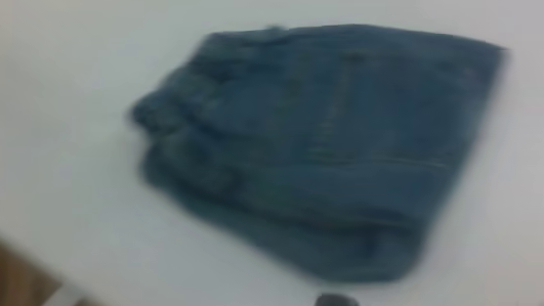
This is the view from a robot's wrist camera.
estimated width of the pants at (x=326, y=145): 25.6 cm
